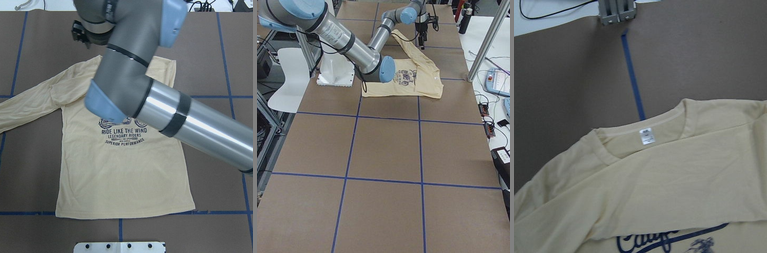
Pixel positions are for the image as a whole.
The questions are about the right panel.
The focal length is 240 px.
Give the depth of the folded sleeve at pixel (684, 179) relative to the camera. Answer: 15.6 inches.
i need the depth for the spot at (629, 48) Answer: 18.1 inches.
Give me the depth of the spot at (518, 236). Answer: 14.9 inches.
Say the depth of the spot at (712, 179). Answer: 15.6 inches.
